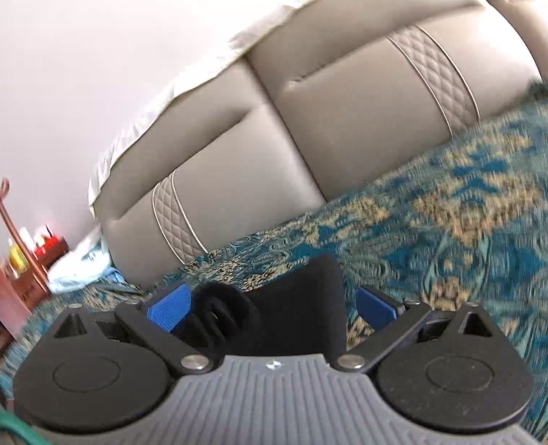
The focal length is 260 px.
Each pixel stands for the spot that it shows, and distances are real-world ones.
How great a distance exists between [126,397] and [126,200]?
74.9cm

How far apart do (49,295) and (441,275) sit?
102.3cm

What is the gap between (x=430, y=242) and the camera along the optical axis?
20.3cm

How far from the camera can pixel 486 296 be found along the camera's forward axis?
13.2cm

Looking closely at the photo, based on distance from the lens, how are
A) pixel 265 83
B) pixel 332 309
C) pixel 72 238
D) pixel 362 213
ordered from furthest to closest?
pixel 72 238
pixel 265 83
pixel 362 213
pixel 332 309

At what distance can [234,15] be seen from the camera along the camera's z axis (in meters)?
0.53

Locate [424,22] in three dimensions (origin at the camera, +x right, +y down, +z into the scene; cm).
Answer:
(30.6, -40.6, 36.8)

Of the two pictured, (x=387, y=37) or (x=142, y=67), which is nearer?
(x=387, y=37)

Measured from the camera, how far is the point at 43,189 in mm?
1024

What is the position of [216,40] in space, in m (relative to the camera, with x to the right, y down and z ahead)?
(-0.152, -0.483, 0.585)

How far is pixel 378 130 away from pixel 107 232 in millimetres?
793

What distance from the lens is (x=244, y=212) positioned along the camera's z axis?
542 millimetres

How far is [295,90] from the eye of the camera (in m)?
0.49

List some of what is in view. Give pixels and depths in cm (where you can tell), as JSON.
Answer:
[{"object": "wooden bedside stand", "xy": [29, 289]}, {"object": "light blue cloth", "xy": [79, 272], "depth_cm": 67.6}, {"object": "grey padded headboard", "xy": [313, 134], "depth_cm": 48.8}]

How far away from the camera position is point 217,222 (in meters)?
0.56

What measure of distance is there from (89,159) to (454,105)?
3.979 ft

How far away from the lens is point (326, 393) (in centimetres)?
4.6

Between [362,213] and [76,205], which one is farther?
[76,205]
